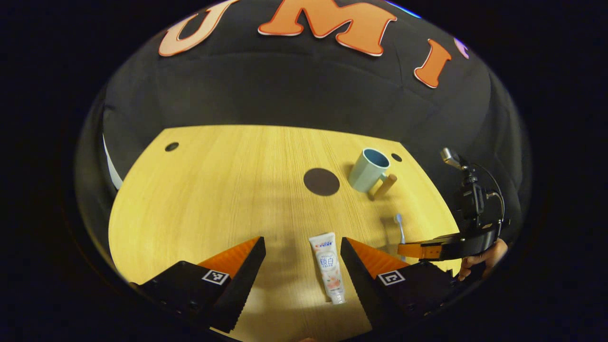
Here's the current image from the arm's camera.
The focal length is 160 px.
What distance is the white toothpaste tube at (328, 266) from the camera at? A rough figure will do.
It's roughly 8 in from the lens.

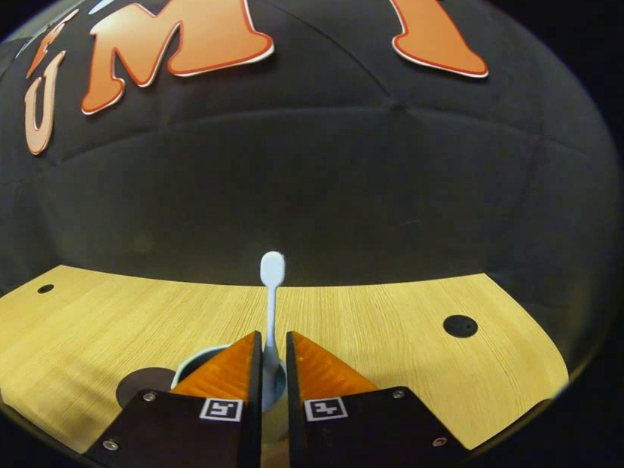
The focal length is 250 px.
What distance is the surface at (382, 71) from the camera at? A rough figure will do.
It's roughly 9 in from the lens.

